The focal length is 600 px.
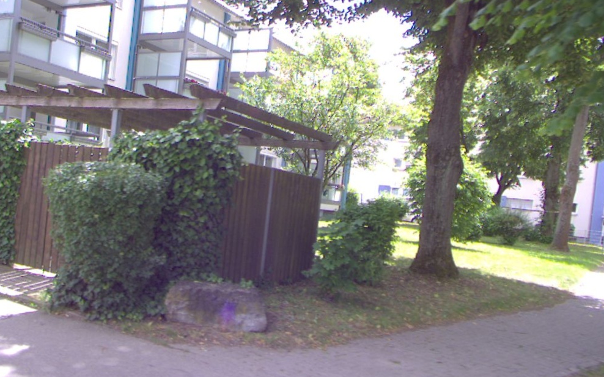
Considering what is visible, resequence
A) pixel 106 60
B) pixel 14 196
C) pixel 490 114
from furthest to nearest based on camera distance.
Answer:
1. pixel 490 114
2. pixel 106 60
3. pixel 14 196

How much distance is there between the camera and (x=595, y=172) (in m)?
51.6

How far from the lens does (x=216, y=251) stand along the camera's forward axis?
6797 mm

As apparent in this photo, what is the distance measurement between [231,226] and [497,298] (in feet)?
17.1

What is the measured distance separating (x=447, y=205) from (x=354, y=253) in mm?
3851

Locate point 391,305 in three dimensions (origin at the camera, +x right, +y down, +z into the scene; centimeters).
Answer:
(119, 153, 833)

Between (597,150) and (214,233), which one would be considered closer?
(214,233)

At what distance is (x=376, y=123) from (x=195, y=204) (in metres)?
19.5

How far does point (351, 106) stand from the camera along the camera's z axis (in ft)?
76.9

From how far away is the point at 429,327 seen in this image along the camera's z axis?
7652 millimetres

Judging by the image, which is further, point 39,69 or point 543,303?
point 39,69

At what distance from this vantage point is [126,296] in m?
5.87

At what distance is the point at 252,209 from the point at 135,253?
2.22m

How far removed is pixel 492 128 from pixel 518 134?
166 centimetres

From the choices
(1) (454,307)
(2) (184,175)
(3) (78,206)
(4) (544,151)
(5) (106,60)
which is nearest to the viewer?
(3) (78,206)

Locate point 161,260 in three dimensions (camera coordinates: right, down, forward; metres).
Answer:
(-1.40, 0.68, 5.82)

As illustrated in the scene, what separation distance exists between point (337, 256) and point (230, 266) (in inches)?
54.1

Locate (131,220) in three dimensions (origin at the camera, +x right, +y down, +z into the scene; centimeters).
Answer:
(-166, 30, 569)

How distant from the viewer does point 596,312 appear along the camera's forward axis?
10.6 metres

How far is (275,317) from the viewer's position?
6570 millimetres

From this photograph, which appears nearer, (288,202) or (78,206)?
(78,206)

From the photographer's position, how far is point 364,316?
7294mm

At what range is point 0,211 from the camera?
783 centimetres
